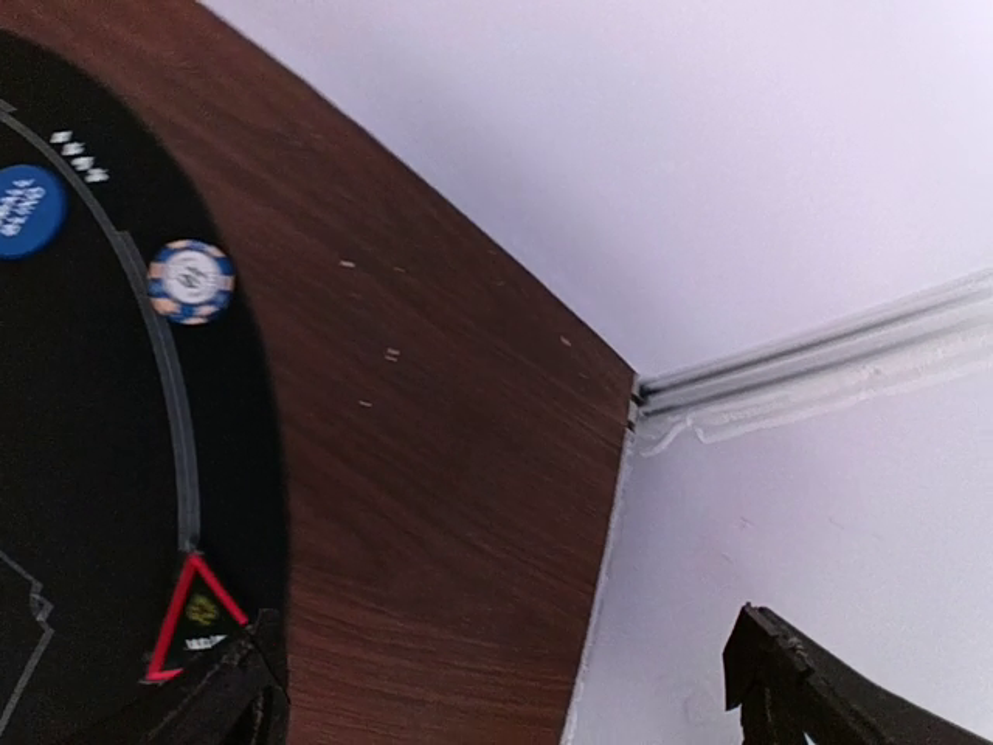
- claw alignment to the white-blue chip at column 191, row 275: left by 15.1 cm, then up by 4.0 cm
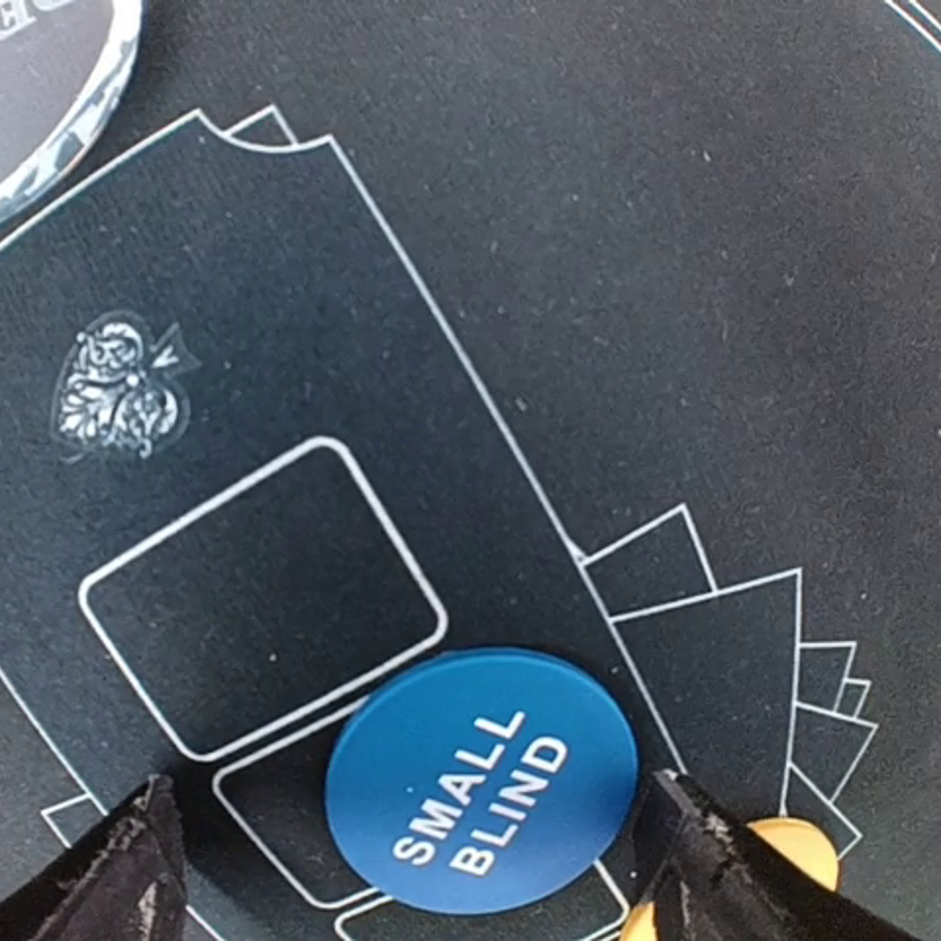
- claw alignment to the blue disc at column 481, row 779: right by 1.0 cm, then up by 0.8 cm
